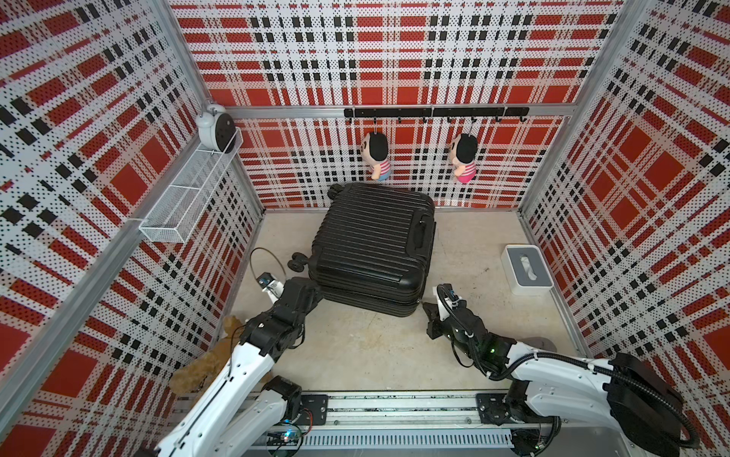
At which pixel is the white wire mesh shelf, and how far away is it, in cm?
(176, 214), 70.5 cm
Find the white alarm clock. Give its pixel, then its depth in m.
(217, 128), 0.794 m
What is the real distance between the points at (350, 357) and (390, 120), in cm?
79.1
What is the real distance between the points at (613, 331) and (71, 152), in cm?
135.1
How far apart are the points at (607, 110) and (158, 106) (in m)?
1.248
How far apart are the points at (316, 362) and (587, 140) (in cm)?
110.5
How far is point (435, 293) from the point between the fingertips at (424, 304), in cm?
9.2
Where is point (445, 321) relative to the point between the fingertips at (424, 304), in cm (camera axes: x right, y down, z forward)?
3.6, 1.8, -10.5
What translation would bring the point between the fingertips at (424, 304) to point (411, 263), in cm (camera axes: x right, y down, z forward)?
-4.0, -12.4, -1.0
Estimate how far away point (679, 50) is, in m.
0.626
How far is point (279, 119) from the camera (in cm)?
95.1
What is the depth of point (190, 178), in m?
0.798
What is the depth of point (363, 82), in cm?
86.4
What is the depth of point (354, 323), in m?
0.909
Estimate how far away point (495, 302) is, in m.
0.950
